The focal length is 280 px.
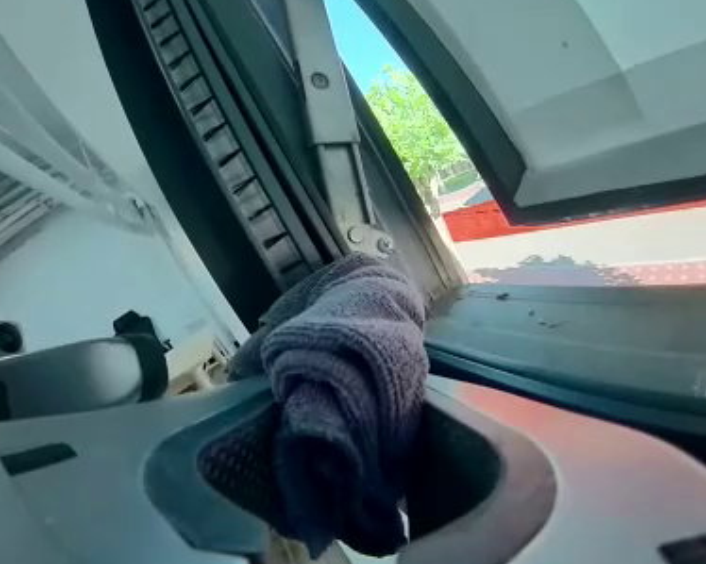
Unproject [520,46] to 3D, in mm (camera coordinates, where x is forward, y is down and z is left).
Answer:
(130, -149, -111)

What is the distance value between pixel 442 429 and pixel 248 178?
0.134 meters

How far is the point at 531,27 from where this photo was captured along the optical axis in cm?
11.7

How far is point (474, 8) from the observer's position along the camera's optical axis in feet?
0.416

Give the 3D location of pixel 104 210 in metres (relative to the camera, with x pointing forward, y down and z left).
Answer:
(2.035, -0.563, 2.246)

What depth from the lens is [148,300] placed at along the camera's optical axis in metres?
2.925

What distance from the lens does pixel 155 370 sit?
9.1cm

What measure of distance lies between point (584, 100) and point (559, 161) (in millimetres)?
47

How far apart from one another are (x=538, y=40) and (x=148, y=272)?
362.9cm

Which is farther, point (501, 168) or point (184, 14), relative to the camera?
point (501, 168)

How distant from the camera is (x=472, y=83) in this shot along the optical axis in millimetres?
162

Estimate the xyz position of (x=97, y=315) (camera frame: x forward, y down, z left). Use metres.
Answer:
(2.814, 0.524, 3.084)

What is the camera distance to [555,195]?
161 mm

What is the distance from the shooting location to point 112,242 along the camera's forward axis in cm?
263.5

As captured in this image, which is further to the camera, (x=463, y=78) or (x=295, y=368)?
(x=463, y=78)

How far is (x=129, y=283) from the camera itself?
281.5cm

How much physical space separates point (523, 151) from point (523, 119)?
0.025 meters

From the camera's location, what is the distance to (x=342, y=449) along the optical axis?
78 millimetres

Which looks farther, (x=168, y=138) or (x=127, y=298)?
(x=127, y=298)

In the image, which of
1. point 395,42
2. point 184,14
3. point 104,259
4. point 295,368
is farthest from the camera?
point 104,259

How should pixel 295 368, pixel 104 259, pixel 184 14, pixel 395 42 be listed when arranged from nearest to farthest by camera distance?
pixel 295 368, pixel 184 14, pixel 395 42, pixel 104 259

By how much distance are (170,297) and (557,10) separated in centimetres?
364.3

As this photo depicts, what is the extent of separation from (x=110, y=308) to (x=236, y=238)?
392.2 centimetres
